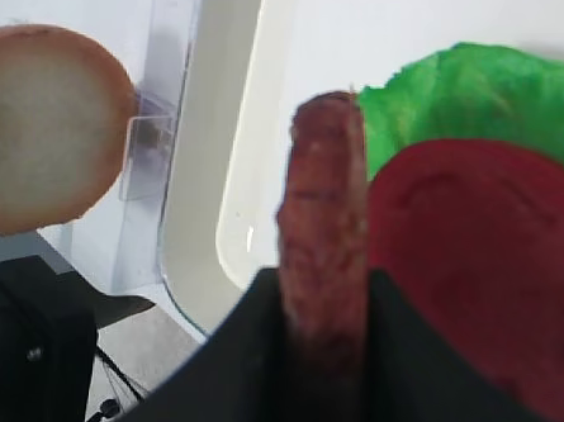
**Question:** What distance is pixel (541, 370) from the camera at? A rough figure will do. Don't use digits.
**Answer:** Fifteen centimetres

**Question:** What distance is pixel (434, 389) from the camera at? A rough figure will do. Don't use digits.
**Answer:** Eight centimetres

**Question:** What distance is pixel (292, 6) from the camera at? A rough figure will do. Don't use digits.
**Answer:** Twenty-three centimetres

